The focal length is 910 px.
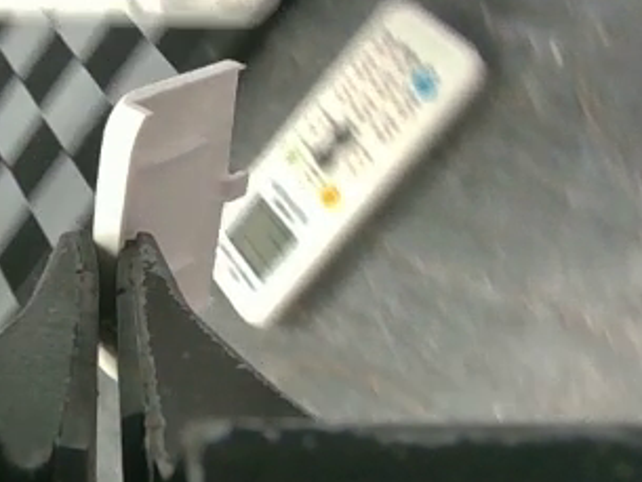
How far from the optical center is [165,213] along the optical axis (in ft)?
0.476

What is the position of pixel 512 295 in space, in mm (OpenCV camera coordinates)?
(61, 17, 327)

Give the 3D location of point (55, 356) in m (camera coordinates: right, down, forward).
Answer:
(-0.027, 0.012, 0.091)

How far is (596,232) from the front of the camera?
315mm

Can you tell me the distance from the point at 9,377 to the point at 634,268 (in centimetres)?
25.5

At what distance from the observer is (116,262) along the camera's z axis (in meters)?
0.128

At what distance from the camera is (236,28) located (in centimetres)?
39.7

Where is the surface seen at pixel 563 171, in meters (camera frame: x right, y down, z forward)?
(0.078, -0.024, 0.325)

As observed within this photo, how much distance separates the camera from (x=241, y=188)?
0.543ft

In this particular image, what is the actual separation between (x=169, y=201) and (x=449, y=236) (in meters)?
0.210

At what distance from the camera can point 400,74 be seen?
1.115 feet

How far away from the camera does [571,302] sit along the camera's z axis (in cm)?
31.6

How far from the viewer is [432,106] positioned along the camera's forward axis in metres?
0.331

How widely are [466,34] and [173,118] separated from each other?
0.236m

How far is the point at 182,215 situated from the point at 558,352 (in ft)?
0.638

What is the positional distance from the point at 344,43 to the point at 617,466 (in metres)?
0.360

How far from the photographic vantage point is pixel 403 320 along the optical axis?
1.137 feet

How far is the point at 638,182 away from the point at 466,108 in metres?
0.066
